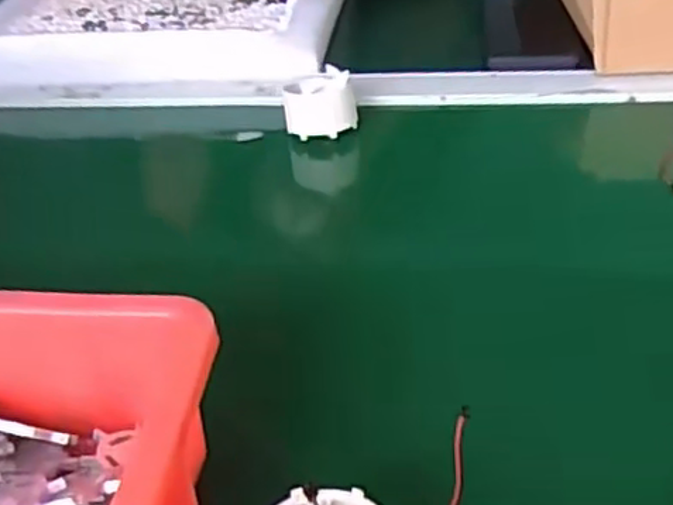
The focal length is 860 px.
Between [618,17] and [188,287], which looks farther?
[188,287]

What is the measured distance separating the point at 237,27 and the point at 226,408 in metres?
0.563

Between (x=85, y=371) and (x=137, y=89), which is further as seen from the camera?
(x=137, y=89)

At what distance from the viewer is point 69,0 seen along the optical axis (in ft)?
2.758

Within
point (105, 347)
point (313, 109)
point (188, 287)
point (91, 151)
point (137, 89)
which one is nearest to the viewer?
point (105, 347)

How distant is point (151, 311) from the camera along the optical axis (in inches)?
13.40

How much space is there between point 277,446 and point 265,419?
3.9cm

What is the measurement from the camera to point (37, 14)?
812 millimetres

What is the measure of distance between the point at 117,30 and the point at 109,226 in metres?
0.288

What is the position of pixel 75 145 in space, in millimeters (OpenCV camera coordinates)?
(-268, -110, 878)

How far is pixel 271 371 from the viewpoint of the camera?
114.3 centimetres

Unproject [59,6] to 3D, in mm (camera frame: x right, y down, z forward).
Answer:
(-270, -241, 829)

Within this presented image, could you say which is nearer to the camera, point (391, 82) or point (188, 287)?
point (391, 82)

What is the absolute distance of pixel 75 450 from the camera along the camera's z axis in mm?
374

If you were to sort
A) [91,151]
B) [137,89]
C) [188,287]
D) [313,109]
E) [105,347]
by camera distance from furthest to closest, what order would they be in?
[188,287] > [91,151] > [137,89] > [313,109] > [105,347]

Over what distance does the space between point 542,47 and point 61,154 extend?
499 millimetres

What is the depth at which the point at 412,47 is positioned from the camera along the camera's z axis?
35.29 inches

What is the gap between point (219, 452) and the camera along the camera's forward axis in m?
1.128

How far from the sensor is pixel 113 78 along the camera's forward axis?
0.749 m

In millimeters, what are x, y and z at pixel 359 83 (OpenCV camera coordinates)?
(17, -127, 638)

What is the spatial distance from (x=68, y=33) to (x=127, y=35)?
0.169ft

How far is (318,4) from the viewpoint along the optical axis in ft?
2.529

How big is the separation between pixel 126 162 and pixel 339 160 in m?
0.379
